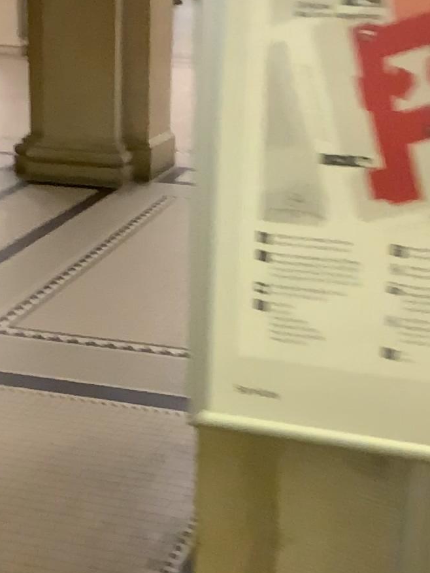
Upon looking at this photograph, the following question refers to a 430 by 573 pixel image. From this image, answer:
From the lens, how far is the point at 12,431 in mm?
3413

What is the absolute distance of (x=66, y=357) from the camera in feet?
13.2

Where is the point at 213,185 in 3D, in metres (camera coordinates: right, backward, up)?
(0.00, -1.25, 0.12)

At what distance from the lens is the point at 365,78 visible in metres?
1.15

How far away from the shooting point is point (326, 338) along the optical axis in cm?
126

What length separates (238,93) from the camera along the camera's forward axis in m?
1.21

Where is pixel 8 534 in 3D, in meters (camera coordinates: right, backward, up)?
(-0.56, -2.81, -0.67)

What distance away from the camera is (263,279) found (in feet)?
4.13

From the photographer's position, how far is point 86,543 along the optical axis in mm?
2786

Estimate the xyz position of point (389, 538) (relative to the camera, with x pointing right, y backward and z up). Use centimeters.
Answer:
(27, -163, -39)

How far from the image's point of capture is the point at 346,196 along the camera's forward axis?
47.2 inches

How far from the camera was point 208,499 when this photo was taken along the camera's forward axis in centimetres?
189
